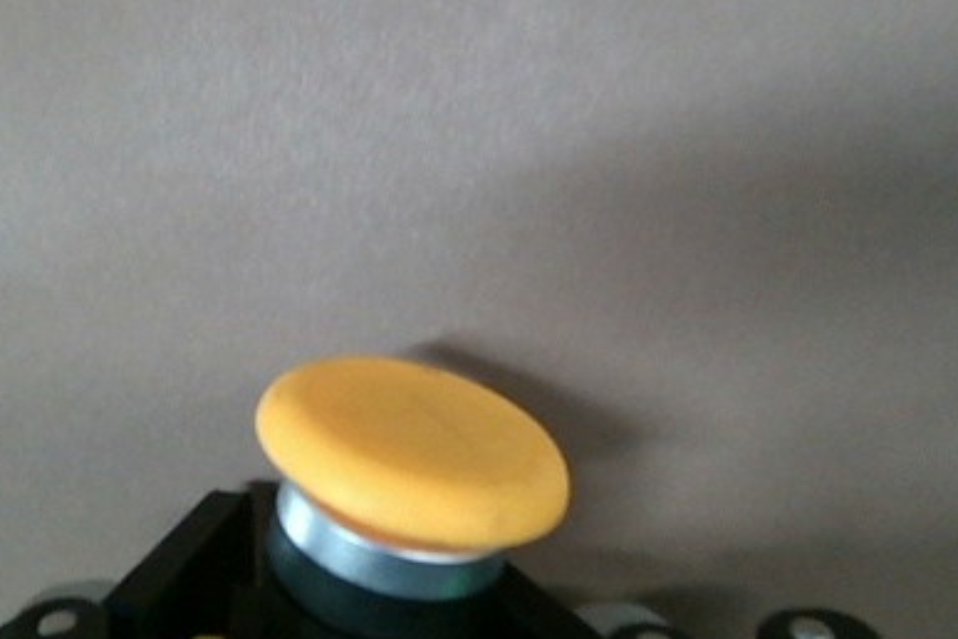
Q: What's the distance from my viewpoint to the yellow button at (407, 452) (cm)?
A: 10.9 cm
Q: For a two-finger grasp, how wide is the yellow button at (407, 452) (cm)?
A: 3.8 cm
